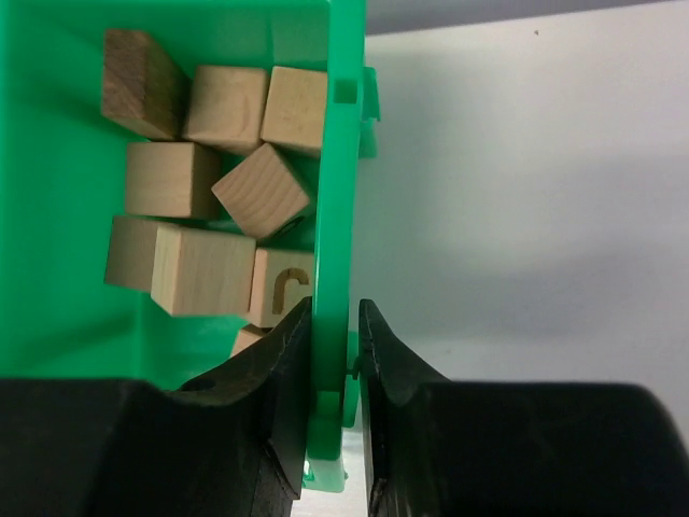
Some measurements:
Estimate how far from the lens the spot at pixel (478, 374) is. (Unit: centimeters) ~19 centimeters
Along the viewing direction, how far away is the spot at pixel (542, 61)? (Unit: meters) ~0.18 meters
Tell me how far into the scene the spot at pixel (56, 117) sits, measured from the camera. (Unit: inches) ~6 inches
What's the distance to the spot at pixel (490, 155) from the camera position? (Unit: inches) ~7 inches
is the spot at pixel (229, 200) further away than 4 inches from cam yes
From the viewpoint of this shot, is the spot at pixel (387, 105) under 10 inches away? yes
